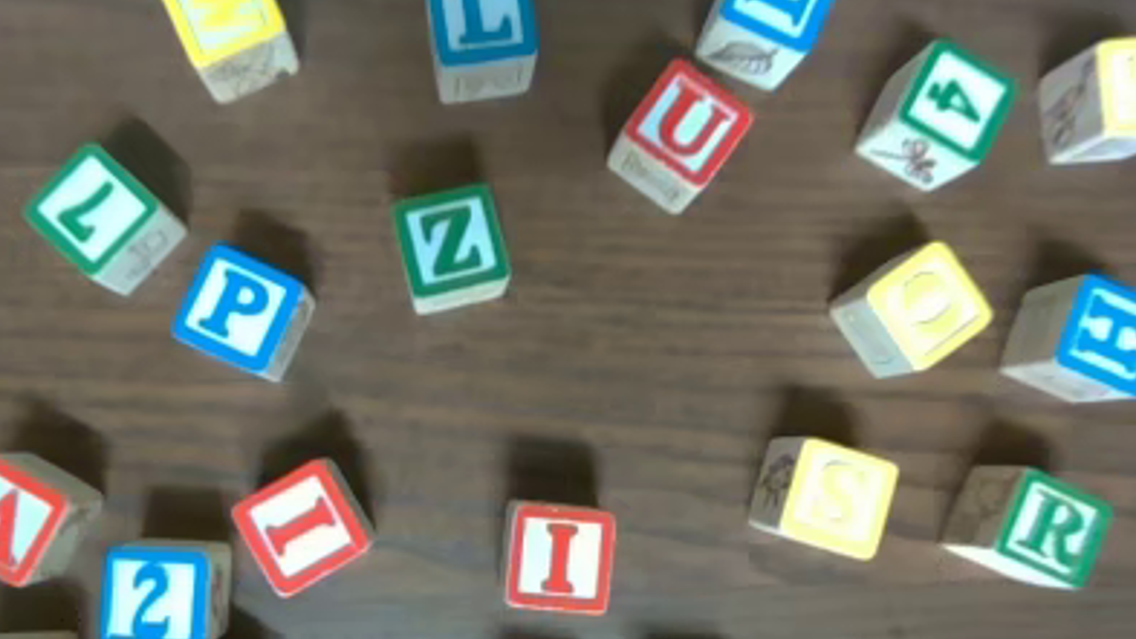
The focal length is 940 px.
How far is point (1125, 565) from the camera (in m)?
0.31
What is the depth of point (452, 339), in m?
0.31
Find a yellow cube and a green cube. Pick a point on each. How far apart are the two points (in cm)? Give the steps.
Yellow cube: at (828, 484), depth: about 28.0 cm
Green cube: at (449, 229), depth: about 27.7 cm
Offset in the image plane: about 13.5 cm
Depth offset = 28.0 - 27.7 = 0.3 cm
Distance = sqrt(offset in the image plane^2 + depth offset^2) = sqrt(13.5^2 + 0.3^2) = 13.5 cm
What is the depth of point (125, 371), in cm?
30.1
